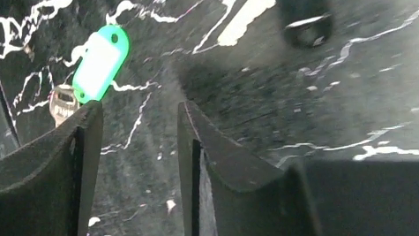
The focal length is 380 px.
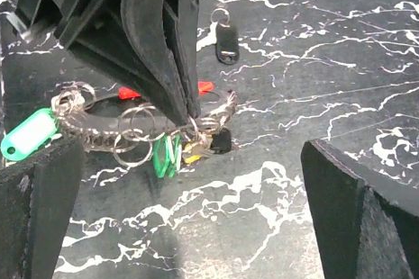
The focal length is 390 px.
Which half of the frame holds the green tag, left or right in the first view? left
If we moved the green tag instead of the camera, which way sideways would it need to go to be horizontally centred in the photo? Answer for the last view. right
